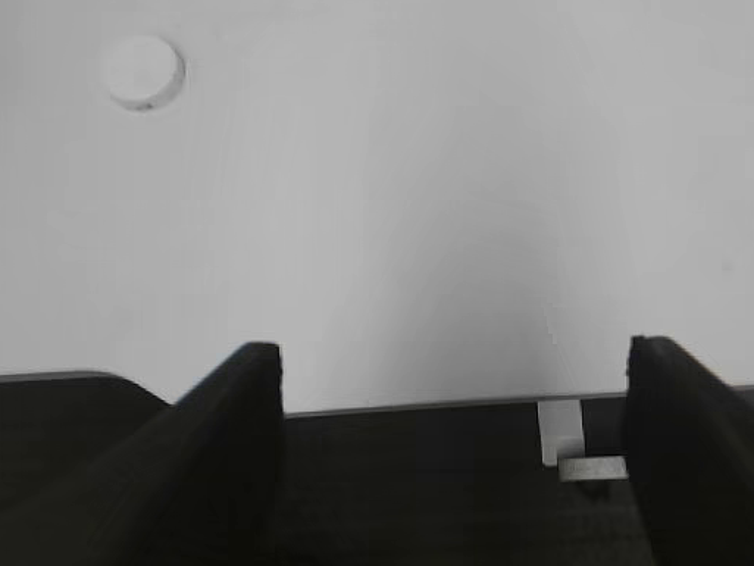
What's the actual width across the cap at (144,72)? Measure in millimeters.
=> 39 mm
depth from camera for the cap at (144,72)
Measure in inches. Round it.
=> 14 in
